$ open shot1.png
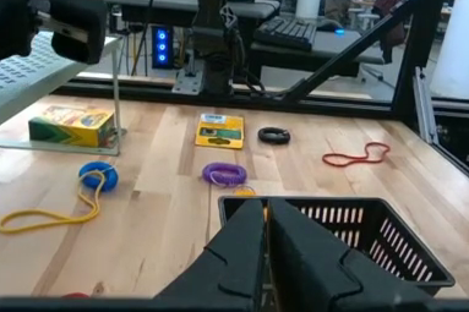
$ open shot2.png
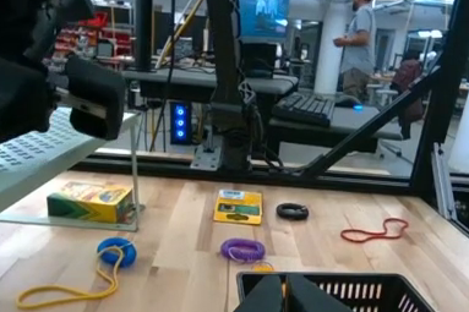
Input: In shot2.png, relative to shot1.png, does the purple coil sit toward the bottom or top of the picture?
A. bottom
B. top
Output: A. bottom
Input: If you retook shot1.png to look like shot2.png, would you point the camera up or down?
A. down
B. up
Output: B. up
